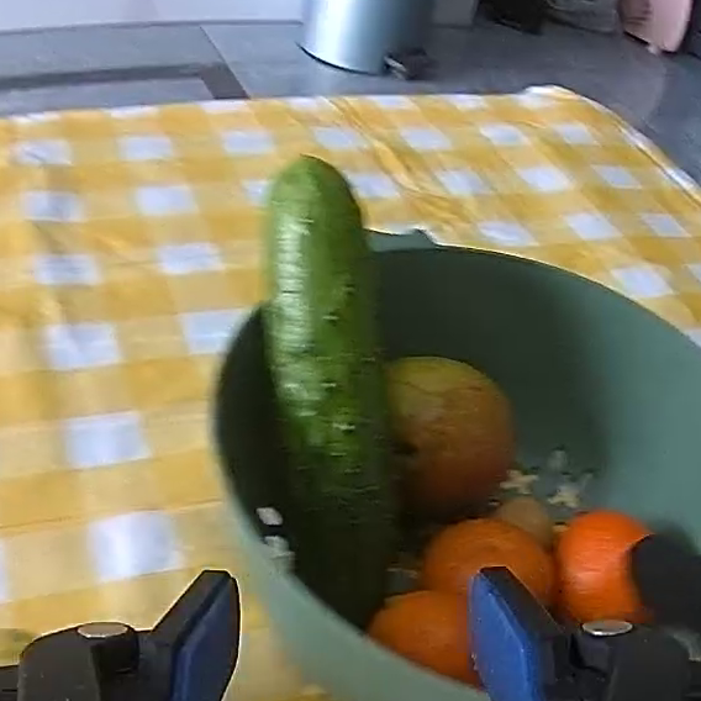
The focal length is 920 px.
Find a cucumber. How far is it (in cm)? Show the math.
Position in the image: (323, 357)
Endpoints: (275, 397), (385, 385)
Span in pixels = sqrt((385 - 275)^2 + (397 - 385)^2) = 111 px
Real span: about 3.4 cm
Distance from the camera = focal length * real span / span in pixels = 920 * 3.4 / 111 = 28.2 cm
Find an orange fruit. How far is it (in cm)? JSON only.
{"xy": [591, 552], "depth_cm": 30.1}
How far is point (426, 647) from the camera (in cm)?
26.2
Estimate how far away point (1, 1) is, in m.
1.503
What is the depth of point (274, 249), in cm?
28.8
